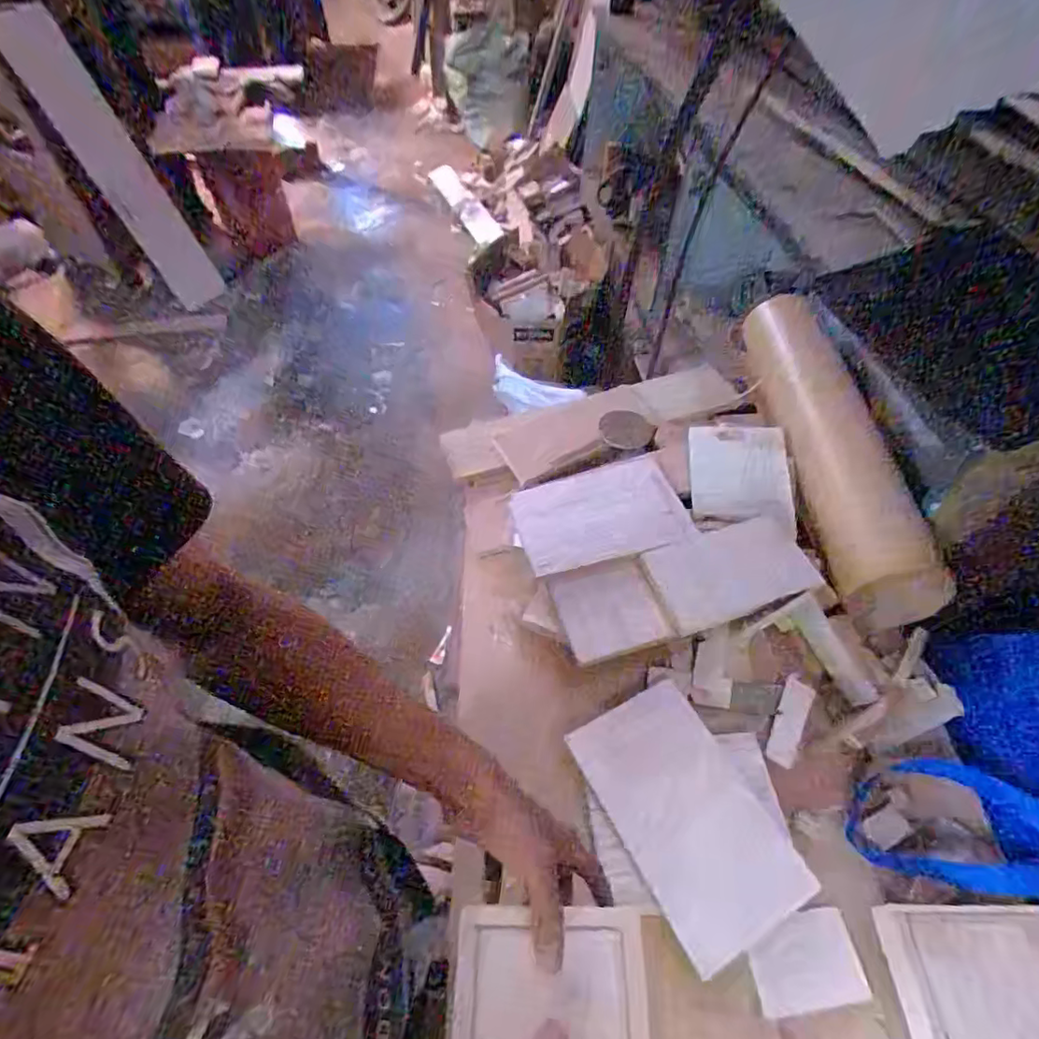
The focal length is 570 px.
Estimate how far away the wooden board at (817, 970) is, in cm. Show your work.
Edges: (753, 980), (856, 951)
Actual span ~ 9.2 cm
Span in pixels = sqrt((856 - 753)**2 + (980 - 951)**2) = 107 px
Depth = focal length * actual span / span in pixels = 570 * 9.2 / 107 = 49.0 cm
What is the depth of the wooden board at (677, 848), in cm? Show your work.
Edges: (625, 701), (763, 938)
Actual span ~ 26.7 cm
Span in pixels = sqrt((763 - 625)**2 + (938 - 701)**2) = 274 px
Depth = focal length * actual span / span in pixels = 570 * 26.7 / 274 = 55.5 cm
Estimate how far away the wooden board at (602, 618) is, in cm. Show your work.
Edges: (559, 624), (654, 595)
Actual span ~ 11.6 cm
Span in pixels = sqrt((654 - 559)**2 + (624 - 595)**2) = 99 px
Depth = focal length * actual span / span in pixels = 570 * 11.6 / 99 = 66.8 cm
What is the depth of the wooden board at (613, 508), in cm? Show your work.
Edges: (513, 541), (675, 493)
Actual span ~ 21.2 cm
Span in pixels = sqrt((675 - 513)**2 + (541 - 493)**2) = 169 px
Depth = focal length * actual span / span in pixels = 570 * 21.2 / 169 = 71.5 cm
